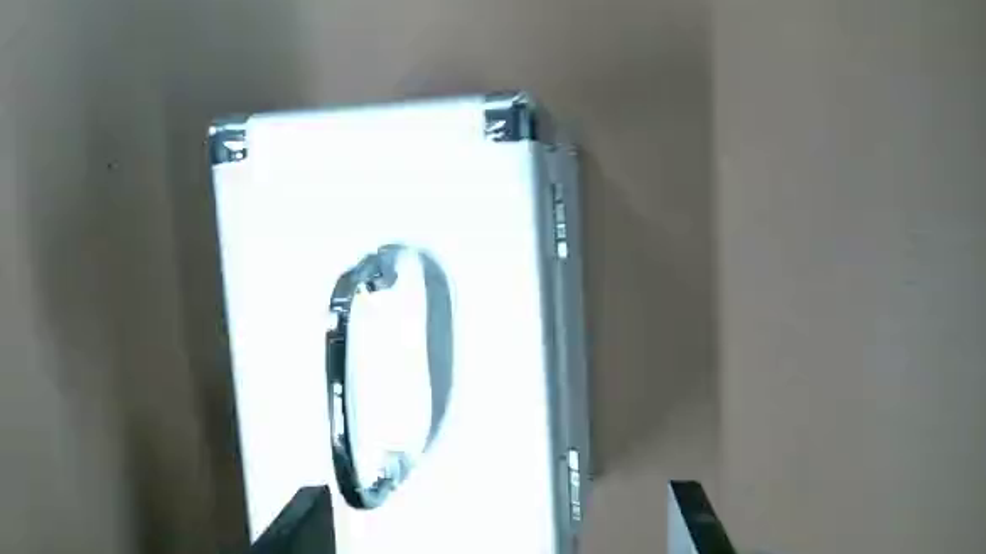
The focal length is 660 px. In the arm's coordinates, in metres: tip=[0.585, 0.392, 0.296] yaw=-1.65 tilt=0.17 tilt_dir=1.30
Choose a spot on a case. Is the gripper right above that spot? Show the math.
Case: at (398, 238)
Going straight down, the gripper lands at: (600, 312)
Error right in the picture ≈ -0.079 m
Error up in the picture ≈ 0.056 m
Picture right, in the arm's axes = (cos(yaw), sin(yaw)) = (cos(-1.65), sin(-1.65)) = (-0.079, -0.997)
Picture up, in the arm's axes = (-sin(yaw), cos(yaw)) = (0.997, -0.079)
Move = error right × picture right + error up × picture up = -0.079 × (-0.079, -0.997) + 0.056 × (0.997, -0.079) = (0.062, 0.074) m
Target = tip + move = (0.585, 0.392) + (0.062, 0.074) = (0.647, 0.466) m
Length of the move = √(0.062² + 0.074²) = 0.097 m
Lined up (within 0.02 m)? 0.097 ≥ 0.02, so no
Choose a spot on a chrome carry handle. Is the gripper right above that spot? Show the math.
Chrome carry handle: at (376, 271)
Going straight down, the gripper lands at: (600, 312)
Error right in the picture ≈ -0.086 m
Error up in the picture ≈ 0.042 m
Picture right, in the arm's axes = (cos(yaw), sin(yaw)) = (cos(-1.65), sin(-1.65)) = (-0.079, -0.997)
Picture up, in the arm's axes = (-sin(yaw), cos(yaw)) = (0.997, -0.079)
Move = error right × picture right + error up × picture up = -0.086 × (-0.079, -0.997) + 0.042 × (0.997, -0.079) = (0.049, 0.082) m
Target = tip + move = (0.585, 0.392) + (0.049, 0.082) = (0.634, 0.474) m
Length of the move = √(0.049² + 0.082²) = 0.096 m
Lined up (within 0.02 m)? 0.096 ≥ 0.02, so no
